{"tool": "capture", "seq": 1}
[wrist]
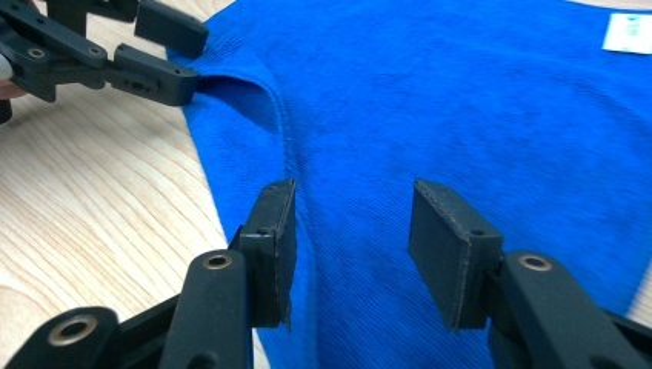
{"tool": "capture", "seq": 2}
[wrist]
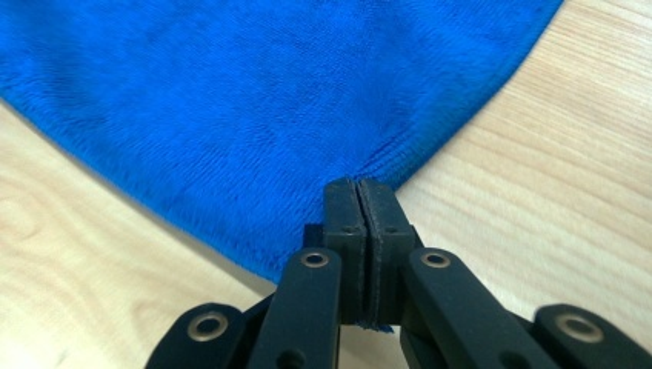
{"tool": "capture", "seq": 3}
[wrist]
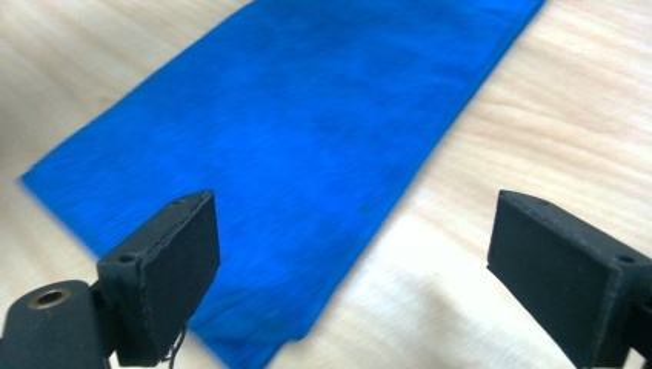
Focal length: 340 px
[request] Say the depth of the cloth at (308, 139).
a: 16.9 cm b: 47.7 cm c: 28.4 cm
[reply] a
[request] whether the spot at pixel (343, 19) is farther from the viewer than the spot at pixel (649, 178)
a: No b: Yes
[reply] b
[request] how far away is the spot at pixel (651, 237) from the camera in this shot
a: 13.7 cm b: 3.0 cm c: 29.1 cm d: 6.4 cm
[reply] a
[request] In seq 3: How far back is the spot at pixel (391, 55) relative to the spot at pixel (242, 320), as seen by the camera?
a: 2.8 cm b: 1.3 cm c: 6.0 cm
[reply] c
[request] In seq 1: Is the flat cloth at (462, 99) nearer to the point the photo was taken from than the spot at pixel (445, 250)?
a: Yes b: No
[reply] b
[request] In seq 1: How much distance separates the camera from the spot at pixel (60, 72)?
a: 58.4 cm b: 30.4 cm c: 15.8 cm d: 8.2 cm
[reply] c
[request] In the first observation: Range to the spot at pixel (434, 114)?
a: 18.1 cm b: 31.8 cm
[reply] a
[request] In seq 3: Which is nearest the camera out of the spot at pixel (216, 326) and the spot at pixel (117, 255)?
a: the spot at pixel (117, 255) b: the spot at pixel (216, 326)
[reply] a
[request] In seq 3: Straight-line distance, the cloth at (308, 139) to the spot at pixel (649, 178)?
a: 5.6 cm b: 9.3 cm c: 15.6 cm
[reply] c
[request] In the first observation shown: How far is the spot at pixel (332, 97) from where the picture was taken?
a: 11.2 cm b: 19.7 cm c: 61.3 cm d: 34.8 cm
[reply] b
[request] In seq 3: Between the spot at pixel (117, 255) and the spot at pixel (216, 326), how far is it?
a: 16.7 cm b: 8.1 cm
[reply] b
